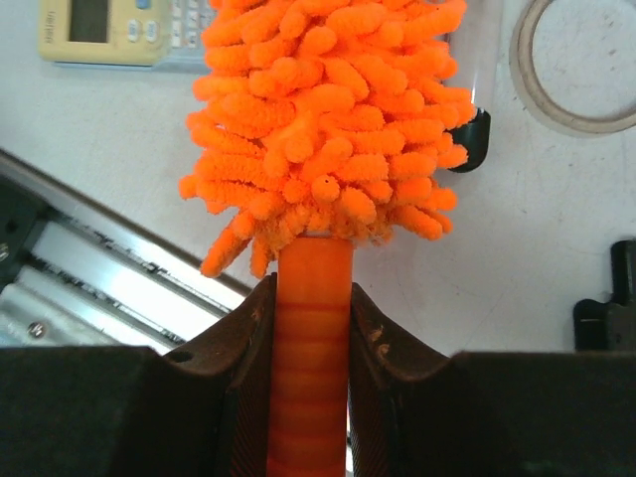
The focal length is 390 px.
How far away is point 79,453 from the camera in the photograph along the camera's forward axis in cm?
3.0

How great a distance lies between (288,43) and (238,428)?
10.2 centimetres

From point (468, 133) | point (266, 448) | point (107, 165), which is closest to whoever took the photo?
point (266, 448)

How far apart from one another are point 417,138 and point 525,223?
0.14 metres

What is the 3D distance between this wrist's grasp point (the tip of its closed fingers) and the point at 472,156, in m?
0.12

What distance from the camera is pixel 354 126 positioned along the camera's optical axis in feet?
0.38

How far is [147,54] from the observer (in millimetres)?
213

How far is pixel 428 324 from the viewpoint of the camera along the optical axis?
227mm

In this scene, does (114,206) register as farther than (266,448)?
Yes

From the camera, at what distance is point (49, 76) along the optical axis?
0.752 ft

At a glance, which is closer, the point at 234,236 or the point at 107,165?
the point at 234,236

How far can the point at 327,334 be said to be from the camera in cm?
11.9

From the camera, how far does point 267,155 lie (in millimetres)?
114

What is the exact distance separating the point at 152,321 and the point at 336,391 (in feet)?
0.49

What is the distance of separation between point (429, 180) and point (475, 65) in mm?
125

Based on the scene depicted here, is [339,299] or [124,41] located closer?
[339,299]

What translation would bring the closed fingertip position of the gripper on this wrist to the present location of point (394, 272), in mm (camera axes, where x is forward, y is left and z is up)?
(77, -46, 0)

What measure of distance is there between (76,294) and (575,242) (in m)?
0.29

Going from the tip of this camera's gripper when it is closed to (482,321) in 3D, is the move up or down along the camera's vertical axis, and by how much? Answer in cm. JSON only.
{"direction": "down", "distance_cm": 2.8}

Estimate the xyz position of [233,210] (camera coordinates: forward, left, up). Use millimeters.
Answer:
(229, 49, 19)

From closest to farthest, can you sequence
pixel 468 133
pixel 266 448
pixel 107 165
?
pixel 266 448, pixel 468 133, pixel 107 165

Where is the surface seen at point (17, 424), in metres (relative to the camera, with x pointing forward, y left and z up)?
(0.031, 0.023, -0.014)

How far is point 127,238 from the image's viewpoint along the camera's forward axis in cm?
22.8

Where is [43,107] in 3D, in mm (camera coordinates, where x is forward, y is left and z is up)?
(229, 161, 79)

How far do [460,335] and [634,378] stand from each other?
20.5 cm

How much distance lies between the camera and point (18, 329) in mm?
225

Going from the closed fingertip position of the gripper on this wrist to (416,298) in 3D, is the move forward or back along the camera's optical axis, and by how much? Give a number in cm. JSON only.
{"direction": "forward", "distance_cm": 7.7}
